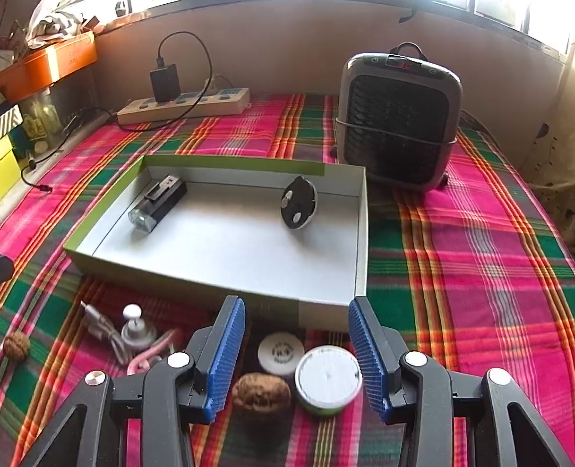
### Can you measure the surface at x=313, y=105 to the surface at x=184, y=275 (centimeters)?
About 38.4 cm

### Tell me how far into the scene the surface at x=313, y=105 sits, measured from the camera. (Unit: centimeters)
About 47.2 cm

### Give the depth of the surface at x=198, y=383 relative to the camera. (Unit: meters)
About 0.072 m

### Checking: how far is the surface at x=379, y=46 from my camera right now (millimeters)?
About 427 mm

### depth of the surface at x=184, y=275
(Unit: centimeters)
About 21.6 cm

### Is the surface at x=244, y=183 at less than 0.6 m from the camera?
Yes

